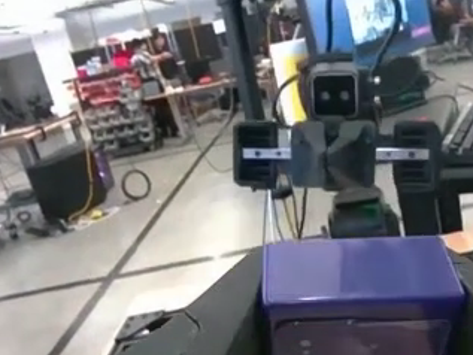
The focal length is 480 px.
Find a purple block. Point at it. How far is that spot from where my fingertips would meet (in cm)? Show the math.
Where the fingertips would meet: at (353, 268), depth ≈ 11.0 cm
Purple block: at (361, 296), depth ≈ 7.1 cm
Ahead = object depth − fingertip depth = 7.1 − 11.0 = -3.9 cm
Right of the fingertips ≈ -0.2 cm
Down from the fingertips ≈ -0.3 cm
Distance = √(ahead² + right² + down²) = √((-3.9)² + (-0.2)² + (-0.3)²) = 3.9 cm
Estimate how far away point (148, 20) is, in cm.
493.2
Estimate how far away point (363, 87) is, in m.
0.450
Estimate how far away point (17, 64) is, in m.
4.603
